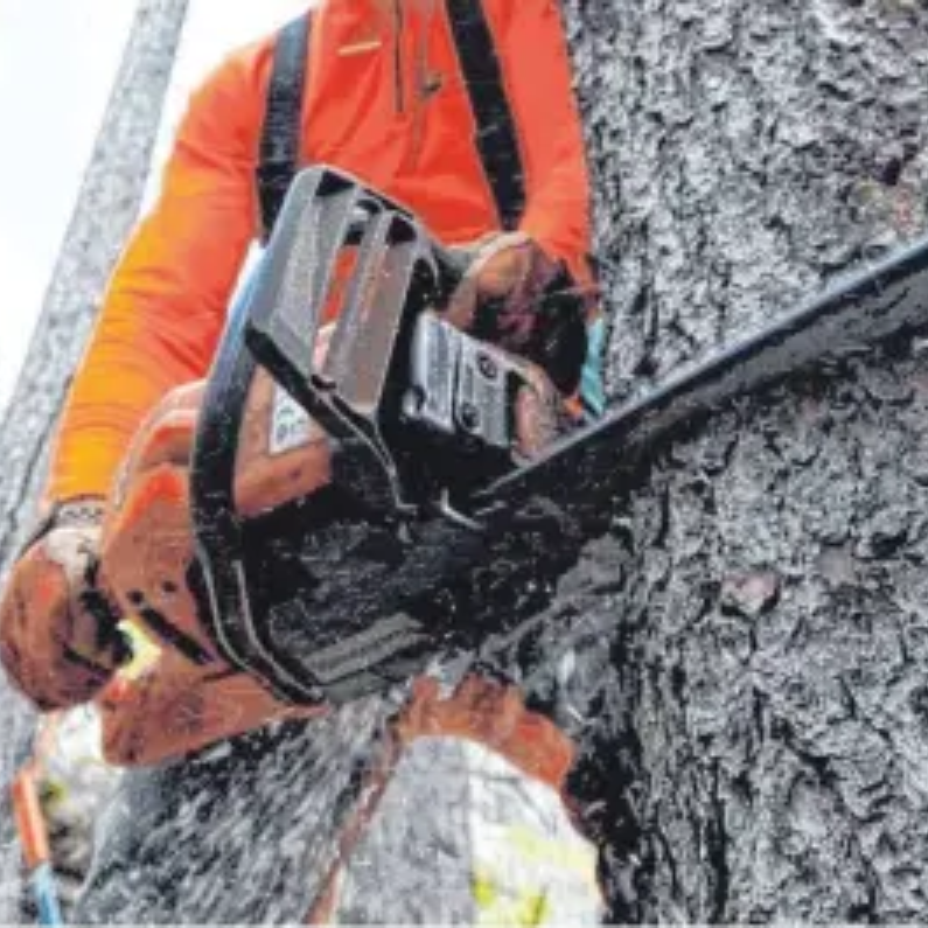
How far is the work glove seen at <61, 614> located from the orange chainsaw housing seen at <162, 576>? 0.5 ft.
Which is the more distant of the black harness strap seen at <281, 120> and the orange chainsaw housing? The black harness strap.
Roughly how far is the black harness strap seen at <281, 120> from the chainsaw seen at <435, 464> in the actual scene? 2.0 ft.
